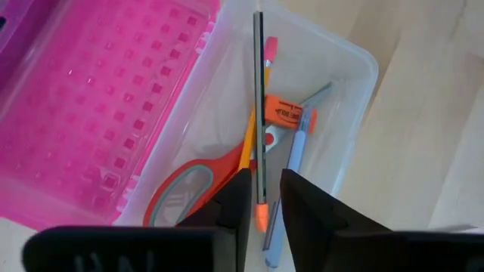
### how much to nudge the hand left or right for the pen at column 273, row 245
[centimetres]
1.4 centimetres right

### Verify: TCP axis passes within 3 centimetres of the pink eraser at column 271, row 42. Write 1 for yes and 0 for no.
0

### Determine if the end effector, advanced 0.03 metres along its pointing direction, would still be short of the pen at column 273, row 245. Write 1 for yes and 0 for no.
1

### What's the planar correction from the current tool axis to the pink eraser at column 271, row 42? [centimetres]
1.3 centimetres right, 6.1 centimetres up

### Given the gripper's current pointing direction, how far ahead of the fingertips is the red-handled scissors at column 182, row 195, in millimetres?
79 millimetres

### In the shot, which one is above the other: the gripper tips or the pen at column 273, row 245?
the gripper tips

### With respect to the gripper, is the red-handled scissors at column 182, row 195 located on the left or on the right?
left

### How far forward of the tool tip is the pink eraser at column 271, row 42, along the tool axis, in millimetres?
136 millimetres

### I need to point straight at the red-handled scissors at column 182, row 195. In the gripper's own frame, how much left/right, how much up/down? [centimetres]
6.2 centimetres left, 5.9 centimetres down

